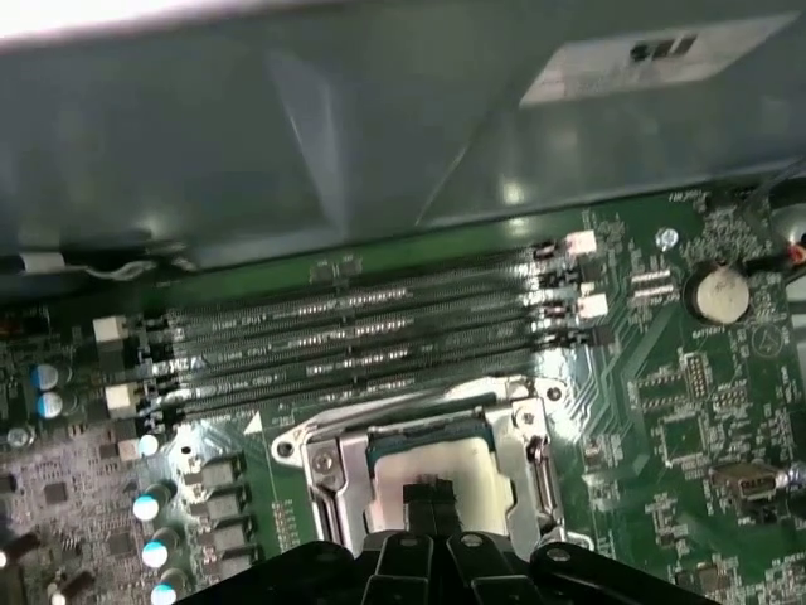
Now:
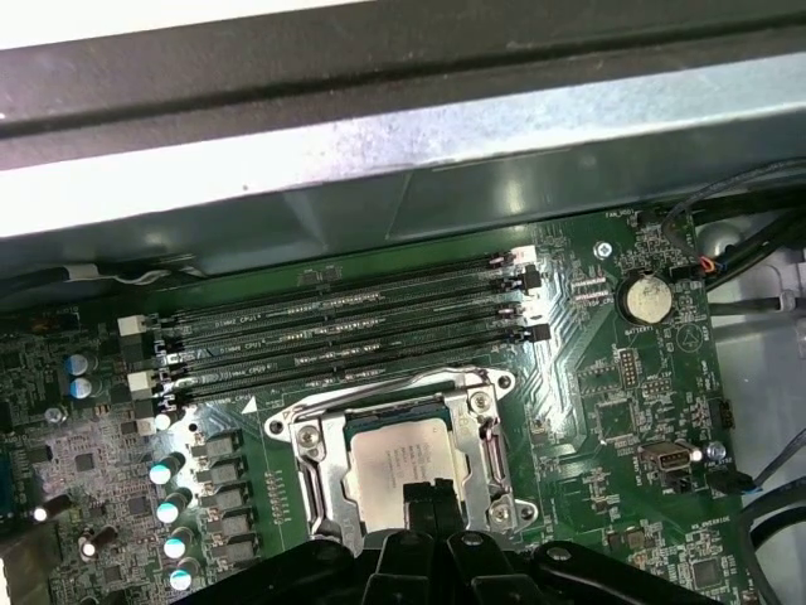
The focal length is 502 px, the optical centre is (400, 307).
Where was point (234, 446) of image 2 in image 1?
[235, 473]
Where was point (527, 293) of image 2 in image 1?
[579, 288]
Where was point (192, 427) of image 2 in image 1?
[185, 451]
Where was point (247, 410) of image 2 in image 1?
[250, 429]
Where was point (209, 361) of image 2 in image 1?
[205, 371]
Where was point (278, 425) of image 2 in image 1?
[288, 447]
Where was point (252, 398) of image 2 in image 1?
[256, 415]
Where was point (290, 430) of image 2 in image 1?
[302, 453]
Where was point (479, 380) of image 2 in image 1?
[525, 391]
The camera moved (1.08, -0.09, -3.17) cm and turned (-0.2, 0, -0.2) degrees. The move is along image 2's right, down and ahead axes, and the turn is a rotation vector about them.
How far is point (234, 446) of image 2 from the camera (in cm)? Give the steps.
Same point in image 1: (235, 473)
Lens distortion: small
Corrected for the turn = (235, 473) rotated by (0.2, 0, 0.2) degrees = (235, 470)
Parallax in y = 470 - 446 = 24 px
Pixels from centre = 470 - 307 = 163 px
Depth = (focal length * move down - pixels from centre * move ahead) / parallax = (502 * (-0.09) - 163 * (-3.17)) / 24 = (-45.18 - (-516.71)) / 24 = 471.53 / 24 = 19.6 cm
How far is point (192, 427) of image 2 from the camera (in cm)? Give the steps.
Same point in image 1: (185, 451)
Lens distortion: small
Corrected for the turn = (185, 451) rotated by (0.2, 0, 0.2) degrees = (185, 448)
Parallax in y = 448 - 427 = 21 px
Pixels from centre = 448 - 307 = 141 px
Depth = (focal length * move down - pixels from centre * move ahead) / parallax = (502 * (-0.09) - 141 * (-3.17)) / 21 = (-45.18 - (-446.97)) / 21 = 401.79 / 21 = 19.1 cm
